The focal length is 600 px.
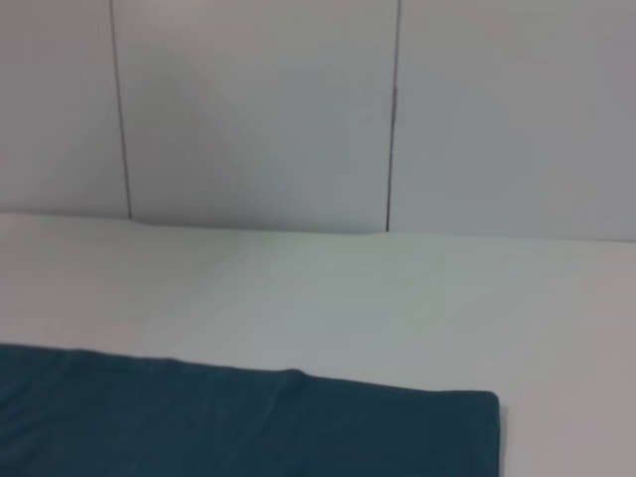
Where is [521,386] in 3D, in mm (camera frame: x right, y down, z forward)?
(156, 115, 480)

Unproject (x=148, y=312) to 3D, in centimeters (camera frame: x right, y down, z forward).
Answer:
(-17.6, 7.2, 60.9)

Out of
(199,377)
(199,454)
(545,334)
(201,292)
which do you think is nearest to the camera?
(199,454)

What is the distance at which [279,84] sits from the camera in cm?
82.6

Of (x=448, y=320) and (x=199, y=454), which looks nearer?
(x=199, y=454)

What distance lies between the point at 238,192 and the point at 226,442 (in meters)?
0.523

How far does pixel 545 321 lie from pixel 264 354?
0.278 metres

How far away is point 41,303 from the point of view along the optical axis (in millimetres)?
629

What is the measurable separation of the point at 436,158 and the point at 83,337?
49.9cm

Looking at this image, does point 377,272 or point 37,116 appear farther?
point 37,116

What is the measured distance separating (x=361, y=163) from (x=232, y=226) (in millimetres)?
216

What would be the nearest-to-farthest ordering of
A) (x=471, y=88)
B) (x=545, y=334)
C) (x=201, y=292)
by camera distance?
(x=545, y=334)
(x=201, y=292)
(x=471, y=88)

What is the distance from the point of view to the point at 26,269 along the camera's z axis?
2.369 ft

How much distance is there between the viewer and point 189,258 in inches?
29.95

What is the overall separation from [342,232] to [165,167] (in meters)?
0.280

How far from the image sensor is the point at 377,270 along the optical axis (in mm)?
725

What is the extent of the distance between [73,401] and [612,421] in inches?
15.56

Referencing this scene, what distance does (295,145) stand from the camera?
2.780ft

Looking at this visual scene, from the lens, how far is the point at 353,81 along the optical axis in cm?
80.6

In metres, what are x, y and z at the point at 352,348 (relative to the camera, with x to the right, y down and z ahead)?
(0.026, 0.095, 0.537)

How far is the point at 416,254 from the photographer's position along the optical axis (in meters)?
0.783

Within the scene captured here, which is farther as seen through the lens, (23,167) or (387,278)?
(23,167)

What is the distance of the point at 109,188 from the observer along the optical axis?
0.925 meters
